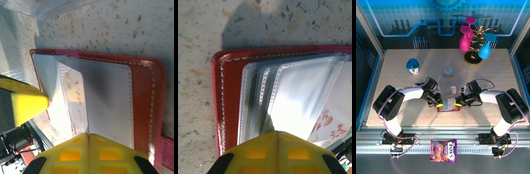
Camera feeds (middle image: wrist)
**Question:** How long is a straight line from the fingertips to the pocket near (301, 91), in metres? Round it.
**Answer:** The gap is 0.04 metres.

